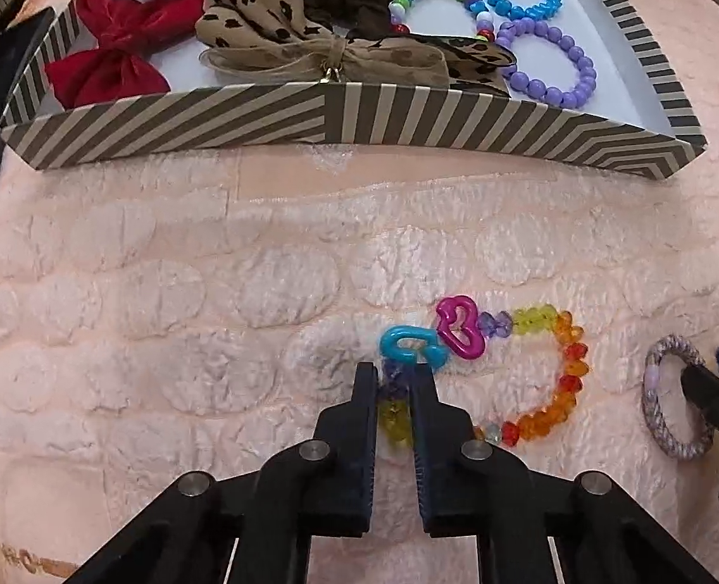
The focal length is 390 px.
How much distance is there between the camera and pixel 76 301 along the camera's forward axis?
12.3 cm

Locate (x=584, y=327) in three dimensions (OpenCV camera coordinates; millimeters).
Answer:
(88, 14, 135)

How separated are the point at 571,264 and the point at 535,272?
0.062ft

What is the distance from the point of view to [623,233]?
0.15m

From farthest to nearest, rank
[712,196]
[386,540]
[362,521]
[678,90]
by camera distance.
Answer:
[712,196]
[678,90]
[386,540]
[362,521]

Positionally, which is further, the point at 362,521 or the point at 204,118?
the point at 204,118

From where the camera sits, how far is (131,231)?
0.13m

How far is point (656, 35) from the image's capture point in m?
0.20

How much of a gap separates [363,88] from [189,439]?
126 millimetres

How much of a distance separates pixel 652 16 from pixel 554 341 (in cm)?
34.5

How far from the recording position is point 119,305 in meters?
0.12

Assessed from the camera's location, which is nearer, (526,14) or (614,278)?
(614,278)

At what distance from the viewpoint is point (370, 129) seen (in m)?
0.13

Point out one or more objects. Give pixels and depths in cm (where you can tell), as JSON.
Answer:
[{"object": "striped box", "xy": [333, 118], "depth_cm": 12.5}, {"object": "rainbow bead bracelet", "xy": [567, 377]}, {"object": "purple bead bracelet", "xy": [548, 61]}, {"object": "blue heart link", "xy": [409, 345], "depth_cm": 12.8}, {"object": "pink heart link", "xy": [459, 329], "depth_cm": 13.0}, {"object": "red bow", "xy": [111, 42], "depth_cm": 12.1}]

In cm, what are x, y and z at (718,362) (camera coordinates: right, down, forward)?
(18.4, 3.8, 13.6)

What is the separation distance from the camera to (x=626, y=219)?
0.489ft

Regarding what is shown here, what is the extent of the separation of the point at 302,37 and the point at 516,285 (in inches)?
5.03

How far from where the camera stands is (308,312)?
0.422ft
